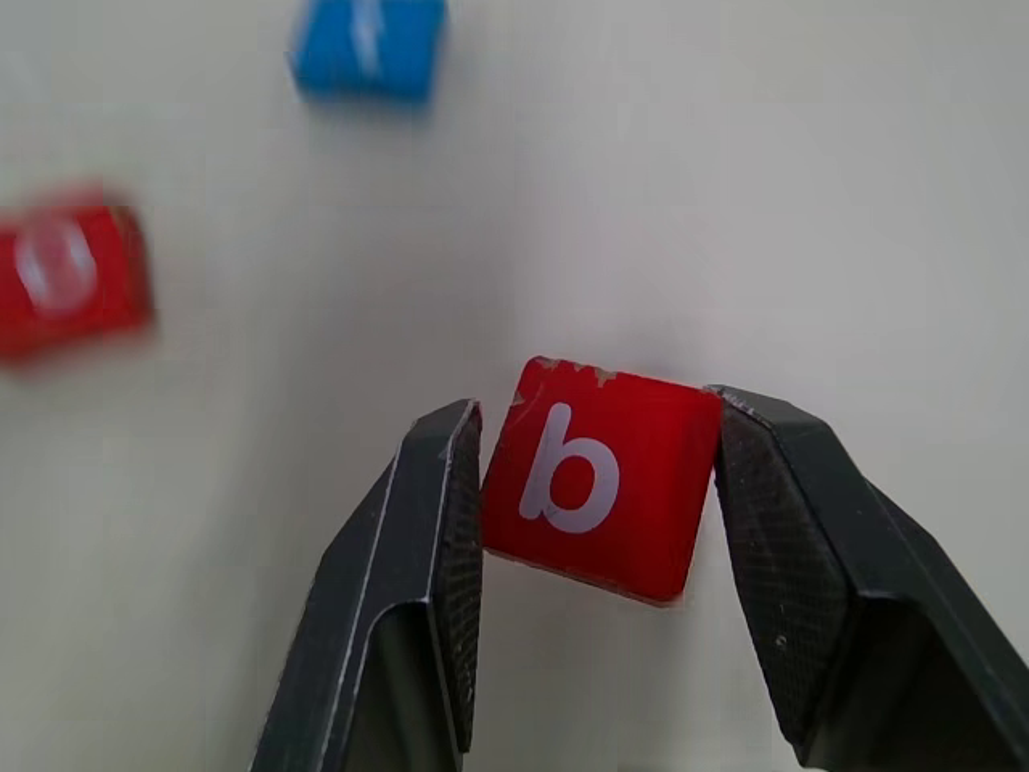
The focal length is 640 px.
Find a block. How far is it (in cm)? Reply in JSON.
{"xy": [595, 489], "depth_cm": 9.3}
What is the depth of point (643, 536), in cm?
8.9
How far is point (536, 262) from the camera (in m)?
0.14
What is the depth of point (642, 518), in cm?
9.0
